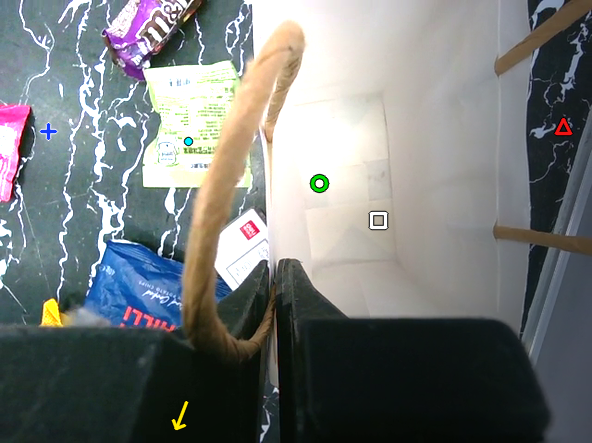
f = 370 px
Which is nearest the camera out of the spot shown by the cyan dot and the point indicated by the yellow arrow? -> the point indicated by the yellow arrow
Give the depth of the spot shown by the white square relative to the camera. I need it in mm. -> 318mm
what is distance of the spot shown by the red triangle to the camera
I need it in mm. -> 320mm
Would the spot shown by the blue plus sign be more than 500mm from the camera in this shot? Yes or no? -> no
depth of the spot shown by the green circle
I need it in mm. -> 316mm
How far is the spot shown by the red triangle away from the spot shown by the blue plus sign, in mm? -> 456mm
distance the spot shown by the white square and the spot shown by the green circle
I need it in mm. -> 61mm
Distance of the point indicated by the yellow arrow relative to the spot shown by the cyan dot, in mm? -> 281mm
